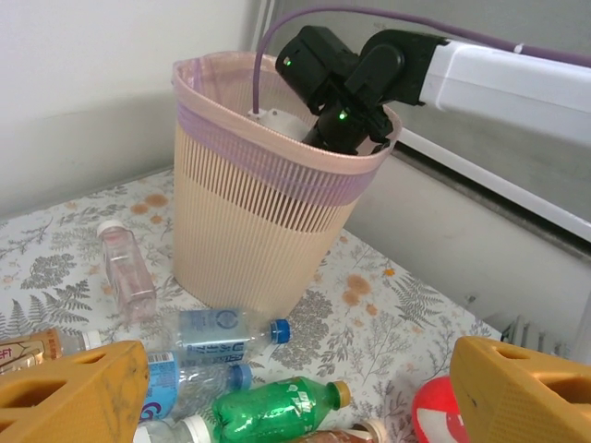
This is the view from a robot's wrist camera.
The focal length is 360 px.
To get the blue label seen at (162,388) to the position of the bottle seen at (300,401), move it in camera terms 136 millimeters to the right, 31 millimeters down and 35 millimeters forward.
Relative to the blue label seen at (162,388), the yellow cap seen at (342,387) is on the right in the image.
